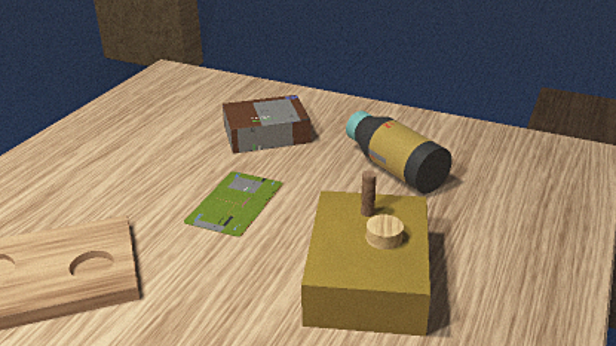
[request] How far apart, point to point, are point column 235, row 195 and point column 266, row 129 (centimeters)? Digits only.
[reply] 9
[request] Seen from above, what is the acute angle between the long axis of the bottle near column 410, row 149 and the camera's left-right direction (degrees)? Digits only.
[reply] 55
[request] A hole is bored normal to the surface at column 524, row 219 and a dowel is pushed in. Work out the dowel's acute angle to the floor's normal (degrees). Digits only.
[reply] 0
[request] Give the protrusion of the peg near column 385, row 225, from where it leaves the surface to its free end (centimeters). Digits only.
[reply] 1
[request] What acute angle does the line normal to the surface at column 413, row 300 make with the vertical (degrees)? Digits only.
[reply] 88
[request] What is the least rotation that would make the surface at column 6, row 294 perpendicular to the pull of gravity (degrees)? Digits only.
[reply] 1
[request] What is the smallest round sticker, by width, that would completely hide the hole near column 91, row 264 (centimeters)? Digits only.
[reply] 3
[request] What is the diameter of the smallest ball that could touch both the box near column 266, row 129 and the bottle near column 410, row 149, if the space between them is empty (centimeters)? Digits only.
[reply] 4
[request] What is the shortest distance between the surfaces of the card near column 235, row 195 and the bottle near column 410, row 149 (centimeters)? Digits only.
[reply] 8
